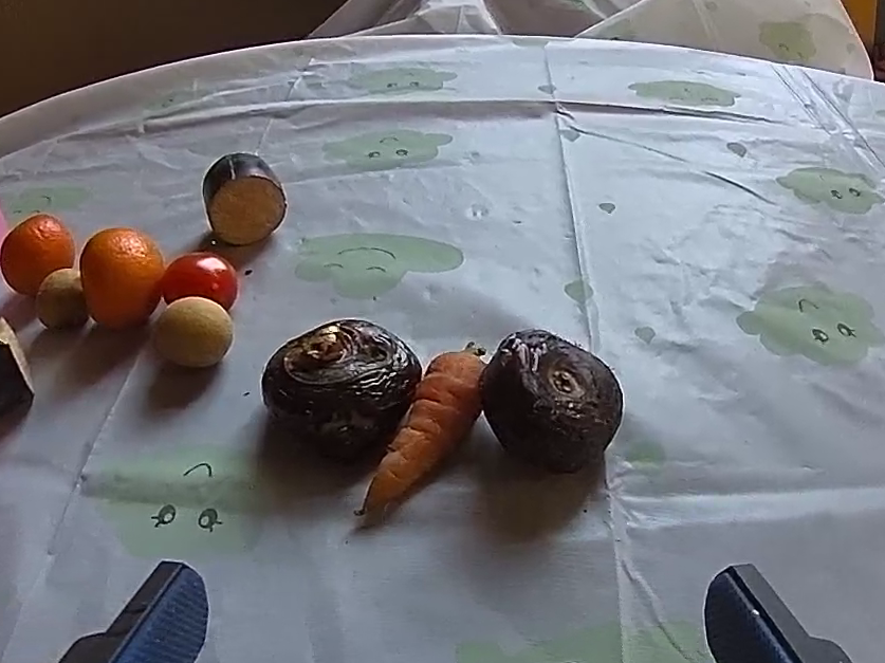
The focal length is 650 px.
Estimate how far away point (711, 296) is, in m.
0.236
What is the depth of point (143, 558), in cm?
16.9
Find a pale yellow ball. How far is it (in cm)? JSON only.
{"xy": [192, 329], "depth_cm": 21.1}
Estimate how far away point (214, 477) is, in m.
0.188
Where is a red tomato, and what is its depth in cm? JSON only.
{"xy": [192, 277], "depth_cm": 23.0}
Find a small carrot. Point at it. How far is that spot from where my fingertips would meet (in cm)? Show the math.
Where the fingertips would meet: pixel (460, 562), depth ~ 12.9 cm
Small carrot: pixel (439, 420), depth ~ 18.4 cm
Forward = object depth - fingertip depth = 18.4 - 12.9 = 5.5 cm
Right of the fingertips ~ -0.5 cm
Down from the fingertips ~ -2.6 cm
Distance = sqrt(forward**2 + right**2 + down**2) = sqrt(5.5**2 + (-0.5)**2 + (-2.6)**2) = 6.1 cm
